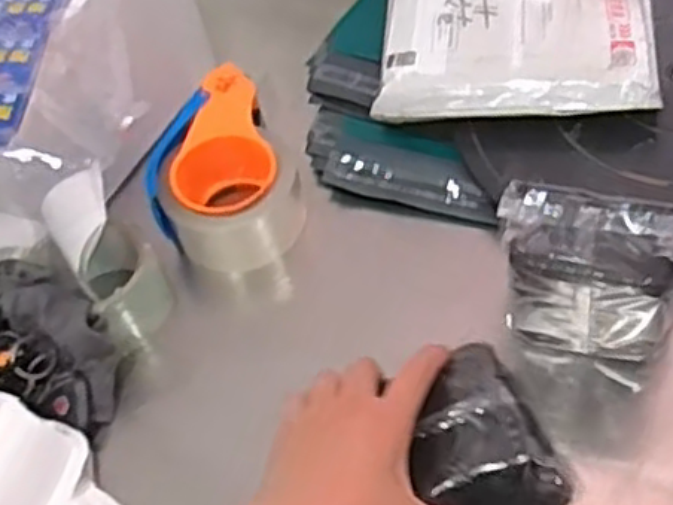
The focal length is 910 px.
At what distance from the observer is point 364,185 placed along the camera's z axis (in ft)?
2.56

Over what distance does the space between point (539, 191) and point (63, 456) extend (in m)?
0.35

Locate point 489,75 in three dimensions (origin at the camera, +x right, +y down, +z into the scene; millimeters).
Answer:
(128, -145, 734)

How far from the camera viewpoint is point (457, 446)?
538 millimetres

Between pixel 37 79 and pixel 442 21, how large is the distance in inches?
12.58

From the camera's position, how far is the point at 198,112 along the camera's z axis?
0.77 metres

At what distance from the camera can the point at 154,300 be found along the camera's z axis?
714 mm

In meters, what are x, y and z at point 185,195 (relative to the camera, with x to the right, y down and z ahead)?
(-0.110, -0.045, 0.752)

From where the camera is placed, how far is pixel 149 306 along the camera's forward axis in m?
0.71

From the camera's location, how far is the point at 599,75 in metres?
0.71

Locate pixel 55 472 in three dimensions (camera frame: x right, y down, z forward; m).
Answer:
(-0.169, 0.139, 0.630)

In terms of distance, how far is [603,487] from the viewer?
1.911 feet

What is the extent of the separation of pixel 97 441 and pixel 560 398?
32.3cm

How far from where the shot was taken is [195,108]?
0.77 meters

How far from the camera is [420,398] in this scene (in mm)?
545
